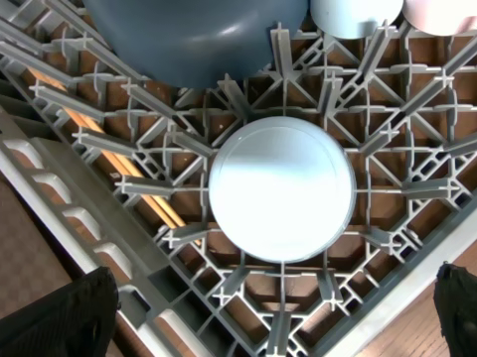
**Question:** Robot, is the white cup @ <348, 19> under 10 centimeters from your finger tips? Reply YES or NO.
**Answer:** NO

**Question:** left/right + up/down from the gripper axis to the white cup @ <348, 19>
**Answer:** right 6.0 centimeters, then up 7.9 centimeters

